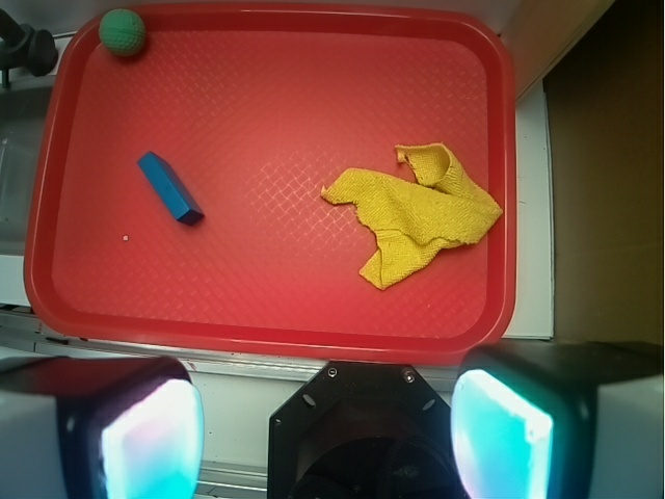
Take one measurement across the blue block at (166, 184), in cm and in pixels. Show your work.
Actual span: about 6.7 cm
Opposite edges: (145, 154), (195, 224)
Span in the image = sqrt((195 - 145)^2 + (224 - 154)^2) = 86 px
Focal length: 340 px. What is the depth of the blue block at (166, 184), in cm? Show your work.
Distance from the camera = focal length * actual span / span in the image = 340 * 6.7 / 86 = 26.5 cm
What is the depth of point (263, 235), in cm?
28.6
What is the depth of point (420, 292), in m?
0.276
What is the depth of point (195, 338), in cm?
26.8
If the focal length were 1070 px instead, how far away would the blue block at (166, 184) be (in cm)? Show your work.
Distance from the camera = focal length * actual span / span in the image = 1070 * 6.7 / 86 = 83.4 cm
